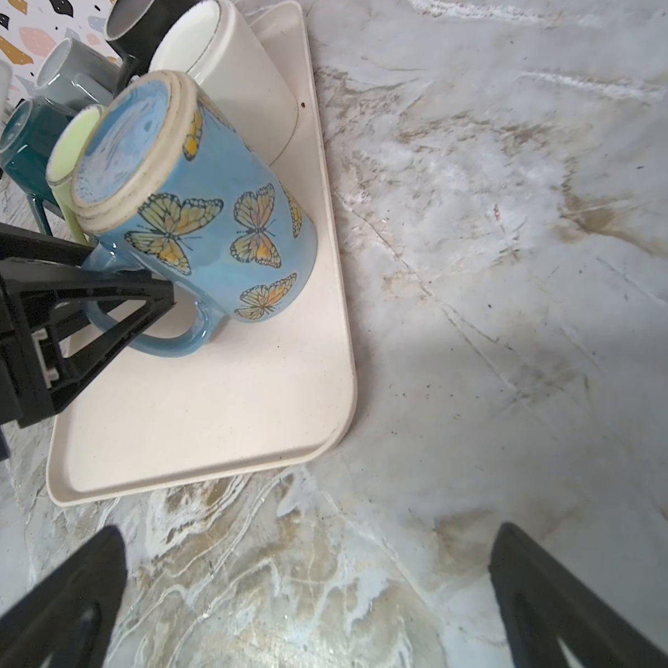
[request] am i left of the blue butterfly mug at (185, 206)
Return JSON.
[reply] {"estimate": false}
[request] What's the distance between the gripper's fingertips and the dark green mug at (40, 118)? I need it in inches. Return JSON.
[reply] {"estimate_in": 13.1}
[request] How much reach is still needed along the approach axis to get level with the blue butterfly mug at (185, 206)? I need it in inches. Return JSON.
[reply] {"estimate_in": 4.4}
[request] Point the gripper at the blue butterfly mug at (185, 206): going by the camera picture, up or down? Return JSON.
[reply] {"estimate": "up"}
